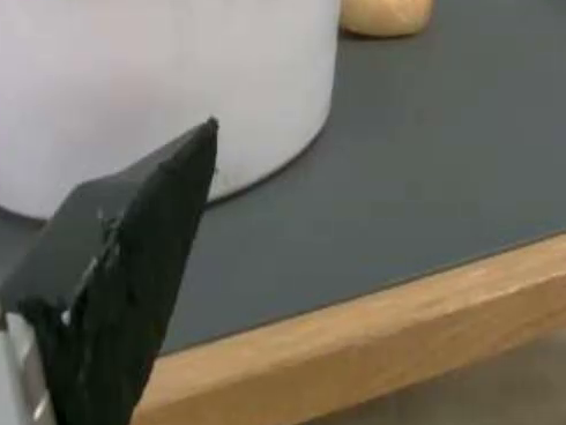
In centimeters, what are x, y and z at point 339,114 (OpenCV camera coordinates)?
(3.4, -4.5, 33.9)

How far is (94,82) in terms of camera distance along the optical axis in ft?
0.772

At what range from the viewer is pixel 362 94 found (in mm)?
355

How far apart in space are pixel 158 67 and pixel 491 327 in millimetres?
155

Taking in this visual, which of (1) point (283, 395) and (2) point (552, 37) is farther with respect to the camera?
(2) point (552, 37)

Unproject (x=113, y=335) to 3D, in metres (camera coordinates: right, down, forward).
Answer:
(-0.026, 0.014, 0.096)

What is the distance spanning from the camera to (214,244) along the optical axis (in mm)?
256

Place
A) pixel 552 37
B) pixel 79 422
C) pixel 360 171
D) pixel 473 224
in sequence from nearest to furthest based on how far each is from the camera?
pixel 79 422
pixel 473 224
pixel 360 171
pixel 552 37

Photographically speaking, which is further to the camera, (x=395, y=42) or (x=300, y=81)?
(x=395, y=42)

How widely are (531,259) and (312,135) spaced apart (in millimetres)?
131

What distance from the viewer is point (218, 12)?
9.17 inches

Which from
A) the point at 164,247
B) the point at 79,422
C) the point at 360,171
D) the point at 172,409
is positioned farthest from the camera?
the point at 360,171

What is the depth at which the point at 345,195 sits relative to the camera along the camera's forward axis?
272 millimetres

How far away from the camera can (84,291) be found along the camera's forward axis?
8.9 centimetres

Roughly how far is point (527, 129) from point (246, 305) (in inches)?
7.01

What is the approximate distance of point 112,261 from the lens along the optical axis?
0.096 m

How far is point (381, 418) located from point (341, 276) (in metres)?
1.052

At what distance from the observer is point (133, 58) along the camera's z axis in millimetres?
231

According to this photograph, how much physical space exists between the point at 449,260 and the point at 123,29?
0.146 metres

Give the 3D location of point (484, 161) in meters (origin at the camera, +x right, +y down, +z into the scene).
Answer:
(0.105, -0.020, 0.279)

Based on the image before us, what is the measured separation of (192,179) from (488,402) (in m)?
1.220

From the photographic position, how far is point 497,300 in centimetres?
21.4

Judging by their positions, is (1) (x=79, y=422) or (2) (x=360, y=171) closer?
(1) (x=79, y=422)
